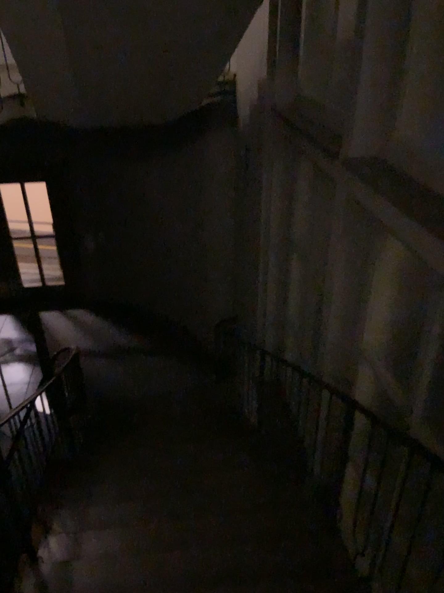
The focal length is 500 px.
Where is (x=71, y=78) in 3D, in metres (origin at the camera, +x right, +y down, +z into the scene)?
(-1.03, -1.46, 3.42)

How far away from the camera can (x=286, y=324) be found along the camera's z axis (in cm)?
455

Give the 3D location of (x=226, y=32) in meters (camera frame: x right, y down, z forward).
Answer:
(0.04, -1.63, 3.14)

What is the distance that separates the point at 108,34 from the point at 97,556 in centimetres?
287

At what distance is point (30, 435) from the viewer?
8.81ft

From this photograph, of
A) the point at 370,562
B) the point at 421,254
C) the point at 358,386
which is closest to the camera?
the point at 421,254

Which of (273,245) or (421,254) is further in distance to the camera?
(273,245)

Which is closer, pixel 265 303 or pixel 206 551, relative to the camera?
pixel 206 551

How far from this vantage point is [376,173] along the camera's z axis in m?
2.42

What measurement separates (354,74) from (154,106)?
7.01ft

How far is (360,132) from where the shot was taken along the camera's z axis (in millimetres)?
2535

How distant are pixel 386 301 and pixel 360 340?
356mm

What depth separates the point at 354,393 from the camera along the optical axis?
3.21m

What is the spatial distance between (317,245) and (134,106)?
1908 mm

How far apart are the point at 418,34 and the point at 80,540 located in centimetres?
312

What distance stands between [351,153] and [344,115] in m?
0.28

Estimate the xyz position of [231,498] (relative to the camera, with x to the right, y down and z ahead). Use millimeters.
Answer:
(66, 1345, 3205)

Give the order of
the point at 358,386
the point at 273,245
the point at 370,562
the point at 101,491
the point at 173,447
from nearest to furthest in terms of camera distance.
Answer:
1. the point at 370,562
2. the point at 358,386
3. the point at 101,491
4. the point at 173,447
5. the point at 273,245

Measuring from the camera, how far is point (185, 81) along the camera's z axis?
12.2ft

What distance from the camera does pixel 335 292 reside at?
3.02 meters

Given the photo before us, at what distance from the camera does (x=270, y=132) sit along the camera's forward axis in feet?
13.8

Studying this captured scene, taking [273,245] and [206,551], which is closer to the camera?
[206,551]

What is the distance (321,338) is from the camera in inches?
152
